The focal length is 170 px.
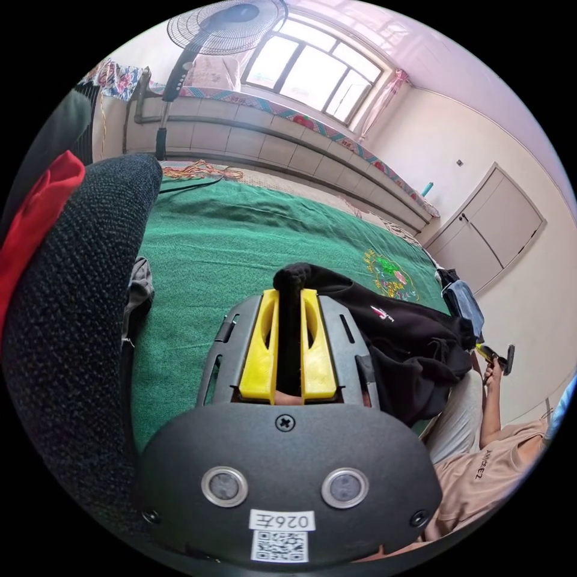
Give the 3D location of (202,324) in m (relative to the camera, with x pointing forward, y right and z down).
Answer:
(0.251, -0.142, 0.050)

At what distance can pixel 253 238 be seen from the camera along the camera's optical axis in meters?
0.41

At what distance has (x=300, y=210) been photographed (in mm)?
577

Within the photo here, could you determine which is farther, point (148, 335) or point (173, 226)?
point (173, 226)

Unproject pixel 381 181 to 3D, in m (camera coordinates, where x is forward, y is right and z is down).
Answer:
(1.483, 1.024, -1.247)

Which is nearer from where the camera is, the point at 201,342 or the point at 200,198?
the point at 201,342

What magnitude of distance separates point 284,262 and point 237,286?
13.6 centimetres

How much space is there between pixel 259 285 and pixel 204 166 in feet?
1.99

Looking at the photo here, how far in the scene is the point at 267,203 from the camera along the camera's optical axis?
0.51 m

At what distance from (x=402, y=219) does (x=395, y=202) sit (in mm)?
503

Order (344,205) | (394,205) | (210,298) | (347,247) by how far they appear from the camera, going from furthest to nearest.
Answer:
(394,205) → (344,205) → (347,247) → (210,298)

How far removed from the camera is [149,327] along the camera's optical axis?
8.23 inches

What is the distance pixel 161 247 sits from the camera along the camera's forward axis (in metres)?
0.29

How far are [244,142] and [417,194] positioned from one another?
2.31 meters

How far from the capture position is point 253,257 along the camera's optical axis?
0.37m

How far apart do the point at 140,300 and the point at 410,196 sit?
2.79m

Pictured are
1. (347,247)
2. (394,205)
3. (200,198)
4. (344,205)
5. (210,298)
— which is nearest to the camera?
(210,298)

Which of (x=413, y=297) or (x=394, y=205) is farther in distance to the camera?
(x=394, y=205)

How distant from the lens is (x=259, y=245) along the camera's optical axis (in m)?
0.41

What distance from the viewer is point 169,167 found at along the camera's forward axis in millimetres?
463

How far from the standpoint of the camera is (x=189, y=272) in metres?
0.29

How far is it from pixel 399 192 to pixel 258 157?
1754mm

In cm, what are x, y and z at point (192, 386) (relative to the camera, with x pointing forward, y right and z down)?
(19.3, -13.8, 13.1)
